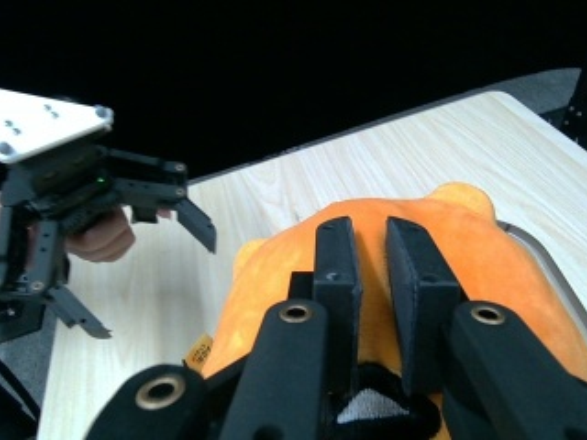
In the real scene, the point at 213,142 and the point at 26,321 are separated by 80.9 cm, point to point.
In the real scene, the point at 452,290 and the point at 586,242 are separated by 37.5 cm, point to point.
In the real scene, the point at 79,374 and the point at 4,99 are separated by 24.7 cm, point to point.
The point at 213,142 has a depth from the camera of 119.5 cm.
In camera coordinates, the point at 233,239 has a depth of 44.7 cm.
